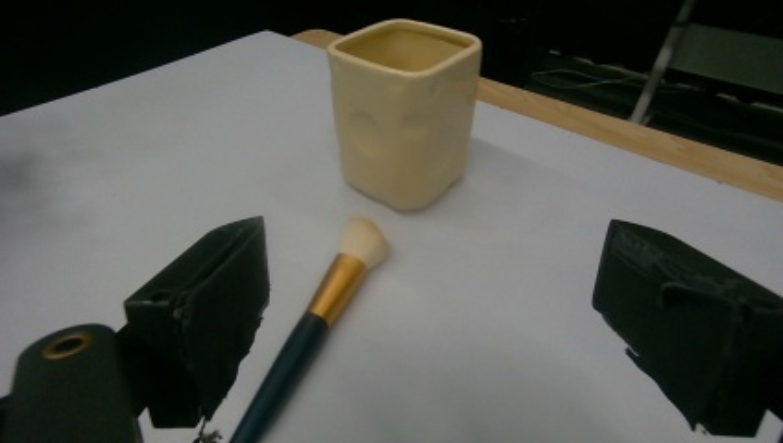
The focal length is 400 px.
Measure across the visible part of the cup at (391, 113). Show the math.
Actual size ≈ 9.9 cm
Edge pixels: (333, 106), (472, 124)
Size in the image = √((472 - 333)² + (124 - 106)²) = 140 px
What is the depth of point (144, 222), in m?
0.30
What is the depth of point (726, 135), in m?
1.50
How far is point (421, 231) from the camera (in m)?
0.29
